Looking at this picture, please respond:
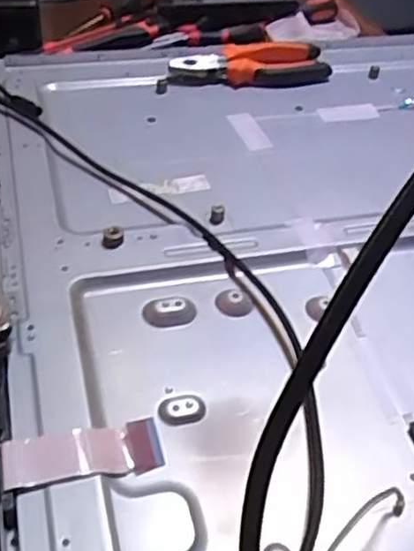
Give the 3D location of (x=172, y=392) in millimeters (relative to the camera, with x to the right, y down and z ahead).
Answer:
(-20, 66, 390)

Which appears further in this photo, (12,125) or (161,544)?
(12,125)

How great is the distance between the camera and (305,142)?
0.592m

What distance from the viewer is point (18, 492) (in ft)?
1.087

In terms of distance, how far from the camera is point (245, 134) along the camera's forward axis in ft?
1.912

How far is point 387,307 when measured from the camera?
471 mm

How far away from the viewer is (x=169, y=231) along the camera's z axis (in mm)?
477

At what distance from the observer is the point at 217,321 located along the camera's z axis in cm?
43.2

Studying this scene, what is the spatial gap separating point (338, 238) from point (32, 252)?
0.705 ft

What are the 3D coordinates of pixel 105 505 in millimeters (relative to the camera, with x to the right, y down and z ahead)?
(-49, 111, 335)

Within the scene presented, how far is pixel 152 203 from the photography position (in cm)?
50.4

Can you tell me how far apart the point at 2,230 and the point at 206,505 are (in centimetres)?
23.3

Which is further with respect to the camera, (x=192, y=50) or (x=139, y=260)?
(x=192, y=50)

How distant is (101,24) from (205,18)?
0.113 meters

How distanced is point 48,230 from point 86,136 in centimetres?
11.6

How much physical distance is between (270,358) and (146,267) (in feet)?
0.348

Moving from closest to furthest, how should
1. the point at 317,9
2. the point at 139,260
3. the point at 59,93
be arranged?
1. the point at 139,260
2. the point at 59,93
3. the point at 317,9

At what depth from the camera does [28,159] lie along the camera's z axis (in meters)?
0.523

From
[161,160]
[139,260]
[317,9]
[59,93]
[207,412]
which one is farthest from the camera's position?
[317,9]

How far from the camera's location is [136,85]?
630 mm

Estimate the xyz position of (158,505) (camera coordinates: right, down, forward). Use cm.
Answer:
(-2.4, 11.2, 34.0)

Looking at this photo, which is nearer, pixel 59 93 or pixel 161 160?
pixel 161 160

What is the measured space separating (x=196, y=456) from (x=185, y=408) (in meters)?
0.029
